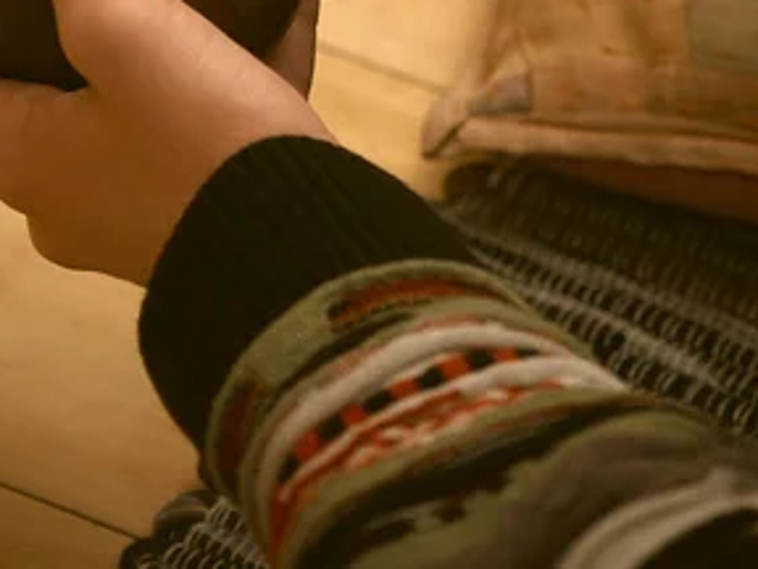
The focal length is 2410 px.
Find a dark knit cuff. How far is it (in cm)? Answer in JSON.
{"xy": [269, 259], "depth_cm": 52.3}
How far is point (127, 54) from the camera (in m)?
0.554
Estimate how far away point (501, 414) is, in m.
0.499
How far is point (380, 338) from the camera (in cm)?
50.5
